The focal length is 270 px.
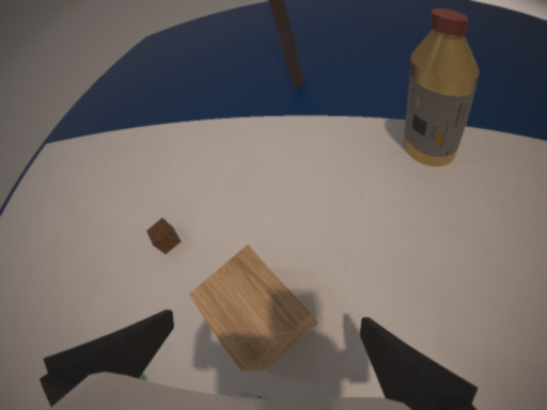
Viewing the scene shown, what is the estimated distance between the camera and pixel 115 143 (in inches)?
17.18

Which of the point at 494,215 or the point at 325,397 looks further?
the point at 494,215

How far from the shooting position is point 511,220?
18.6cm

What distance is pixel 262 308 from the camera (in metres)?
0.165

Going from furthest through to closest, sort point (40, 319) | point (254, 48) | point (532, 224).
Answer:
point (254, 48) > point (40, 319) > point (532, 224)

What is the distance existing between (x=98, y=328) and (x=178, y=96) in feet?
7.712

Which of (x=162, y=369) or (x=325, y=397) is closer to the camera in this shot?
(x=325, y=397)

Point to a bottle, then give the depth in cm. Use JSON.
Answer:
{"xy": [440, 91], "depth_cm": 17.2}

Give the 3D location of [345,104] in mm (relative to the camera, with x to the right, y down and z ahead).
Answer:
(447, -626, 1550)

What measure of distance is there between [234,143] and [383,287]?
0.797 feet

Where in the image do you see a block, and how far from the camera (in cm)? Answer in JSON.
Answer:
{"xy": [251, 311], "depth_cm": 16.5}

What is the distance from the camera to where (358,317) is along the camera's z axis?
0.188 metres

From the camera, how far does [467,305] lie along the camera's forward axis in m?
0.164

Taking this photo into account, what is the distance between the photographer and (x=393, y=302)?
0.610 ft

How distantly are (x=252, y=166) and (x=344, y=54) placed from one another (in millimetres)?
2085

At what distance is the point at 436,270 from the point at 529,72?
2649 mm

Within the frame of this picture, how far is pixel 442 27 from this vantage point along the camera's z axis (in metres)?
0.141

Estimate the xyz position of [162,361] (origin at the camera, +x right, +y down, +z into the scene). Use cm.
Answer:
(-10.1, 14.2, 20.2)

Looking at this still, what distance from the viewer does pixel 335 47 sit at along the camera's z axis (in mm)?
2021

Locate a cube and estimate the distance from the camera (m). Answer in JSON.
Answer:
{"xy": [163, 236], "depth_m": 0.251}
